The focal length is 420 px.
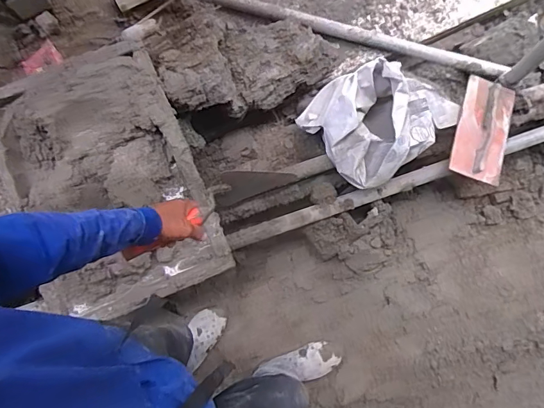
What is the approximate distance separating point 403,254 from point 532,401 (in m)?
0.662

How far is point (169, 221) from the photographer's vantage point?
67.5cm

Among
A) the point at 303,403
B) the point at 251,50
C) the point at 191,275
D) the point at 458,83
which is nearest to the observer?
the point at 303,403

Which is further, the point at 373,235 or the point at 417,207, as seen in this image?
the point at 417,207

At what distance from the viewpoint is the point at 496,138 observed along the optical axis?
1261 millimetres

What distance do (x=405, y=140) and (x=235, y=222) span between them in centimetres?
54.3

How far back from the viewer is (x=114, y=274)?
1.109m

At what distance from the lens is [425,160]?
1363 mm

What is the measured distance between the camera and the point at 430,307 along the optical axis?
137.3cm

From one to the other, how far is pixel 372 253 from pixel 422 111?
1.474 ft

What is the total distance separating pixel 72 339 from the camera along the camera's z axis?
0.405 metres

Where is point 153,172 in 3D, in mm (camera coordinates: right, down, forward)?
(-334, -88, 1185)

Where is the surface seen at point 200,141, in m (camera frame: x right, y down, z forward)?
(-0.227, -0.199, 1.336)

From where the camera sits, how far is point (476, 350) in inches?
53.66

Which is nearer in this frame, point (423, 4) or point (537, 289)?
point (537, 289)

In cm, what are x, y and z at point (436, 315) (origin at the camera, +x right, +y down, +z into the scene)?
(53.6, 36.2, 136.8)

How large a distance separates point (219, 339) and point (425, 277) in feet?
2.308

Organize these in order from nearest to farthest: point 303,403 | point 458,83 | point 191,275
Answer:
point 303,403 → point 191,275 → point 458,83

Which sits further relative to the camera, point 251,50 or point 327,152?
point 251,50

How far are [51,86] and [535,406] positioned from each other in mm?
1813

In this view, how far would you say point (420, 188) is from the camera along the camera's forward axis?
144.5cm

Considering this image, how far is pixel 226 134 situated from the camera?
1.496 metres

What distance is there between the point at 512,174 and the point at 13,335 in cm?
151.4
